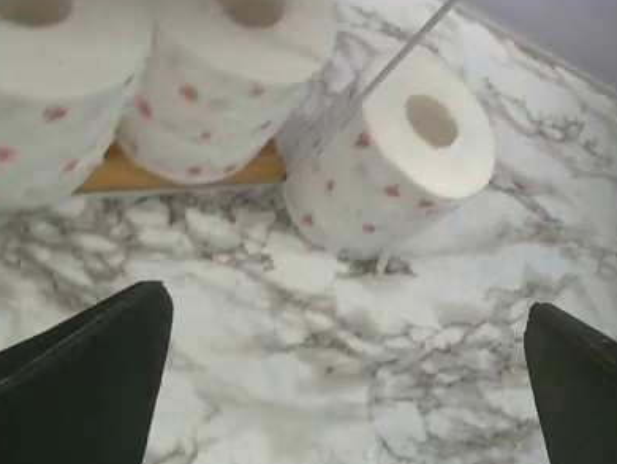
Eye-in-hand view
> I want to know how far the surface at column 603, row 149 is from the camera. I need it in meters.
Maybe 0.700 meters.
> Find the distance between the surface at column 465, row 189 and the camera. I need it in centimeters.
38.6 centimeters from the camera.
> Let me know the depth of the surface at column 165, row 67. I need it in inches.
It's 12.7 inches away.
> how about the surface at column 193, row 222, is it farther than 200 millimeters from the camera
yep
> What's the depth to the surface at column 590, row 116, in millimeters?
Somewhere near 714 millimeters.
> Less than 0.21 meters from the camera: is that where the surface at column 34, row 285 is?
nope
